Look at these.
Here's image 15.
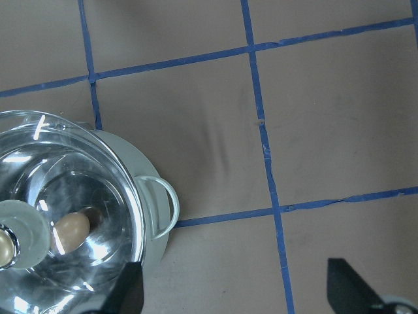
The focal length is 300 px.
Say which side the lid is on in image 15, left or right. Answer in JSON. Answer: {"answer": "left"}
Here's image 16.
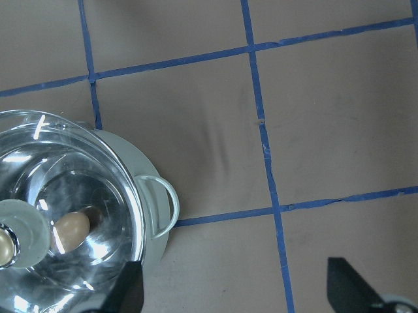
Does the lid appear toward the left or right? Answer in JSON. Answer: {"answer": "left"}
